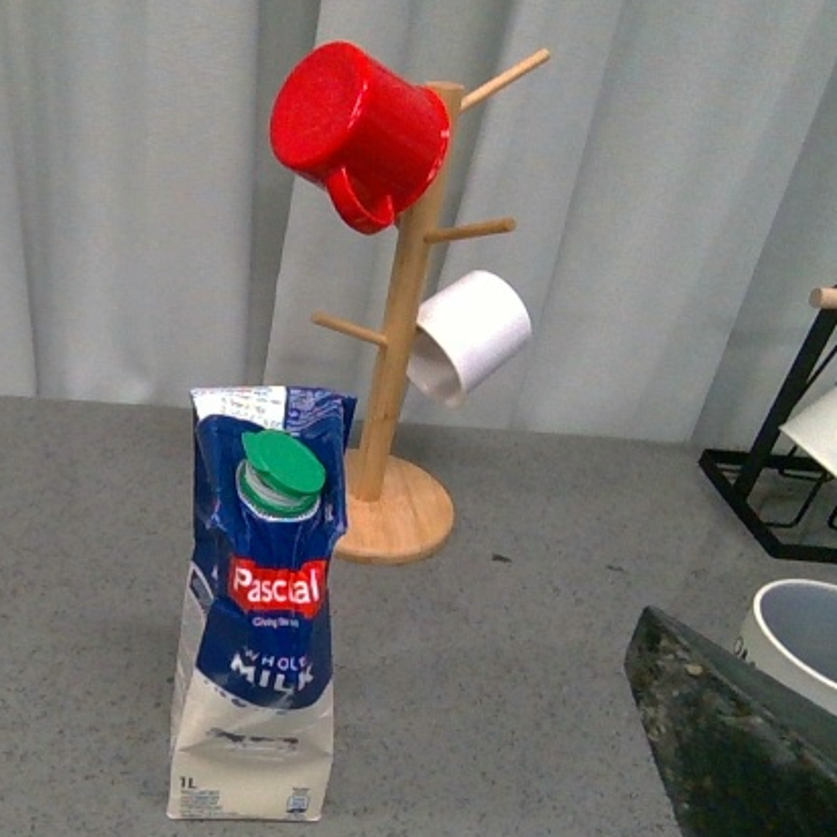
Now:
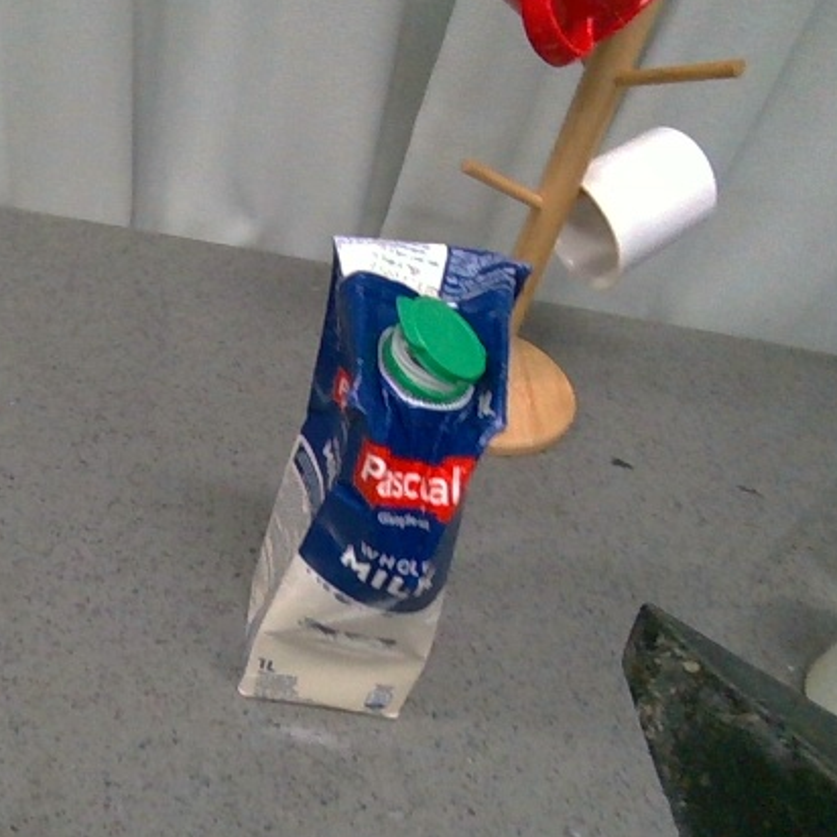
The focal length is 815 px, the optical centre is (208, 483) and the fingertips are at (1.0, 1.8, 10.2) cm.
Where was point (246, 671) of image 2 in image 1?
[170, 793]
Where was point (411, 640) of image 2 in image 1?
[311, 737]
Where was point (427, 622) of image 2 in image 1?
[322, 717]
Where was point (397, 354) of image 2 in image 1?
[249, 480]
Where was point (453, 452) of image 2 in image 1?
[309, 556]
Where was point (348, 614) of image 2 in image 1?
[249, 718]
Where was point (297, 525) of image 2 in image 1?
[197, 644]
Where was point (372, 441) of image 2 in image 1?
[238, 556]
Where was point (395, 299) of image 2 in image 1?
[241, 434]
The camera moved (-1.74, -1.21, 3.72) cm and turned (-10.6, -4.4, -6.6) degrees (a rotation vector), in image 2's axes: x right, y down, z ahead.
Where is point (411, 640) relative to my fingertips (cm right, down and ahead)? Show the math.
Same point in image 1: (311, 737)
Lens distortion: small
With the camera's turn undone = (311, 737) rotated by (10.6, 4.4, 6.6) degrees = (349, 594)
Parallax in x = 349 − 411 = -62 px
Pixels from centre = 349 − 208 = 141 px
Depth = (focal length × move right − pixels from centre × move ahead) / parallax = (815 × (-1.74) − 141 × 3.72) / (-62) = (-1418.1 − 524.52) / (-62) = -1942.62 / (-62) = 31.3 cm
Right of the camera = (x − centre x) × depth / focal length = (411 − 208) × 31.3 / 815 = 7.8 cm
Down from the camera = (y − centre y) × depth / focal length = (640 − 483) × 31.3 / 815 = 6.0 cm
Offset = (right, down, depth) − fingertips = (7.8, 6.0, 31.3) − (1.0, 1.8, 10.2) = (6.8, 4.2, 21.1) cm
Between the fingers? no
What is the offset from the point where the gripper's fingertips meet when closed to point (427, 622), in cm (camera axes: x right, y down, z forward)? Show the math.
Same point in image 1: (322, 717)
Lens distortion: small
With the camera's turn undone = (322, 717) rotated by (10.6, 4.4, 6.6) degrees = (363, 577)
Parallax in x = 363 − 427 = -64 px
Pixels from centre = 363 − 208 = 155 px
Depth = (focal length × move right − pixels from centre × move ahead) / parallax = (815 × (-1.74) − 155 × 3.72) / (-64) = (-1418.1 − 576.6) / (-64) = -1994.7 / (-64) = 31.2 cm
Right of the camera = (x − centre x) × depth / focal length = (427 − 208) × 31.2 / 815 = 8.4 cm
Down from the camera = (y − centre y) × depth / focal length = (622 − 483) × 31.2 / 815 = 5.3 cm
Offset = (right, down, depth) − fingertips = (8.4, 5.3, 31.2) − (1.0, 1.8, 10.2) = (7.4, 3.5, 21.0) cm
Between the fingers? no
